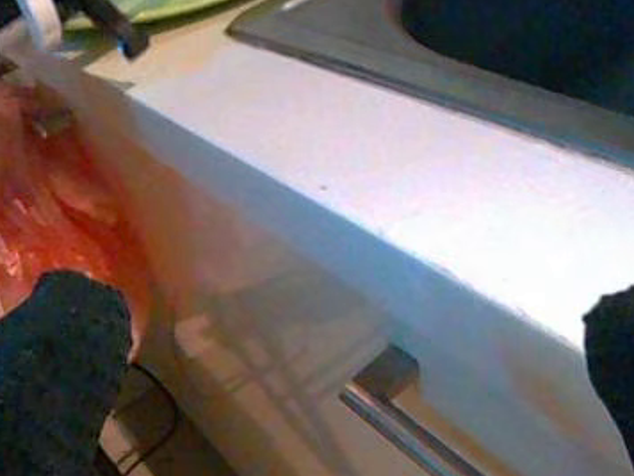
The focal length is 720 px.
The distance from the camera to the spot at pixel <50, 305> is 8.6 centimetres.
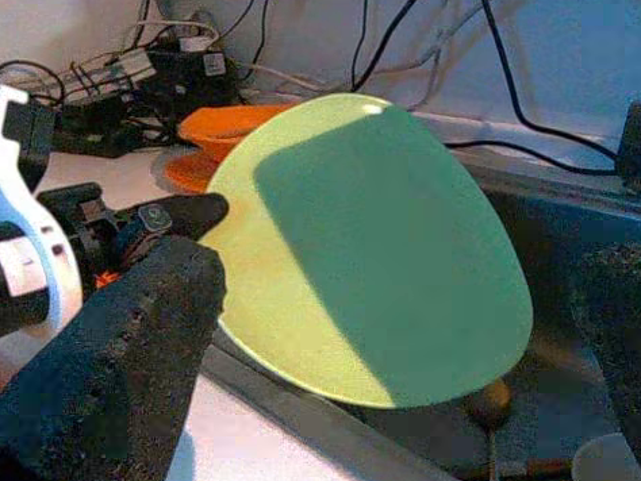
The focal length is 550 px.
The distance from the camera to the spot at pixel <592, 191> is 50.3 centimetres.
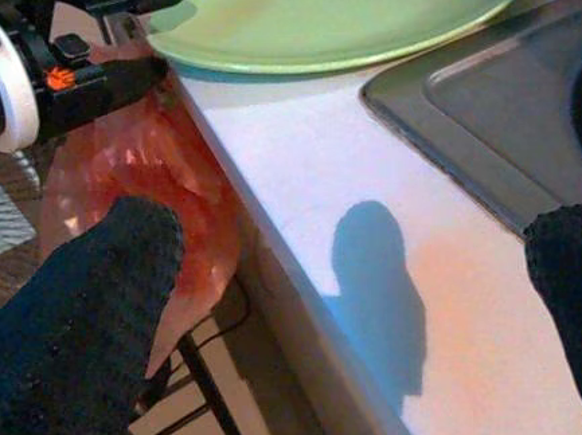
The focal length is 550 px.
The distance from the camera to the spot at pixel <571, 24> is 24.5 centimetres.
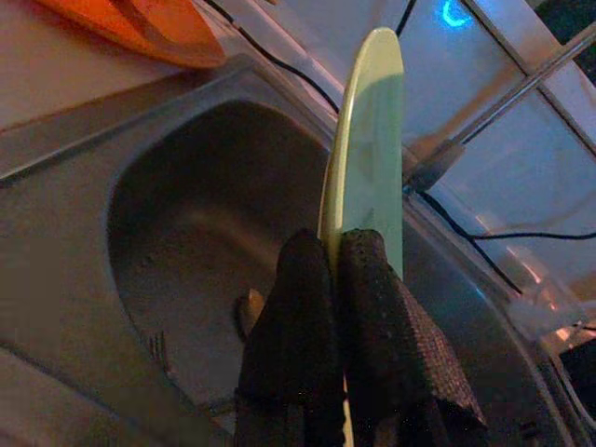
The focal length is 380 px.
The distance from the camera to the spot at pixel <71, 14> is 22.7 centimetres.
